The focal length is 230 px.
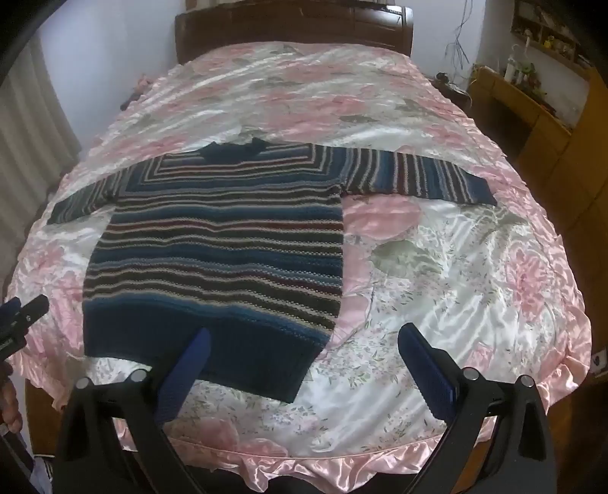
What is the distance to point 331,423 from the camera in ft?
0.776

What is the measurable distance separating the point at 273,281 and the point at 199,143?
51.0 cm

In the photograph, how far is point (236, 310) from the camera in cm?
30.9

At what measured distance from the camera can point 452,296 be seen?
30.5 cm

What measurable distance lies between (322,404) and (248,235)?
0.927ft

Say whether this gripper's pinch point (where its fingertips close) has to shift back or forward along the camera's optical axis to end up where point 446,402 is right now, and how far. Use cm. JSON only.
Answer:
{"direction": "back", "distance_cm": 7.0}

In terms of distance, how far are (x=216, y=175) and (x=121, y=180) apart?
0.303 meters

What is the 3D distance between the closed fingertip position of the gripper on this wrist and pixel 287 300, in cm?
18.6

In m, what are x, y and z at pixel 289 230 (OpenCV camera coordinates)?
(-0.024, -0.047, 0.384)

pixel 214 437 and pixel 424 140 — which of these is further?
pixel 424 140

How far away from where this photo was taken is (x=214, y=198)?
44.3 centimetres

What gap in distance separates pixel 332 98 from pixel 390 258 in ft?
2.281

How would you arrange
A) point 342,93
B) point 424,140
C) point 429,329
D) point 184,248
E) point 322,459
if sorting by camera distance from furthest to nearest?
point 342,93, point 424,140, point 184,248, point 429,329, point 322,459

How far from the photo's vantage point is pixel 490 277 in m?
0.308

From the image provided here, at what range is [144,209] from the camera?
0.420m

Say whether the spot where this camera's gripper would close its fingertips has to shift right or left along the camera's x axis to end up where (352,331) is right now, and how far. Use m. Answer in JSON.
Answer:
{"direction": "right", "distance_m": 0.064}

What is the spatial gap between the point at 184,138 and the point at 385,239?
0.660 metres

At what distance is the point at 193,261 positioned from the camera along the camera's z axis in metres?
0.353

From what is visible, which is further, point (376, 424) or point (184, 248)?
point (184, 248)

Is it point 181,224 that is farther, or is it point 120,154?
point 120,154

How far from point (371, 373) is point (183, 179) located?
547mm

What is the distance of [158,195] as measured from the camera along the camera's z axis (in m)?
0.446

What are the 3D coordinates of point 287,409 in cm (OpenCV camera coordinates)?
(-2.1, 18.8, 24.7)

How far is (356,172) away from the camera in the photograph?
0.457 metres

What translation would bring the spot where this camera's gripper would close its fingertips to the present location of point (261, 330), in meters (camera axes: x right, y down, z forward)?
(-0.057, 0.057, 0.164)

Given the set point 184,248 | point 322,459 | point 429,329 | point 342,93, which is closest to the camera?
point 322,459

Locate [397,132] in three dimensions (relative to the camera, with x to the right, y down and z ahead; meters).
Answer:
(0.267, -0.360, 0.557)
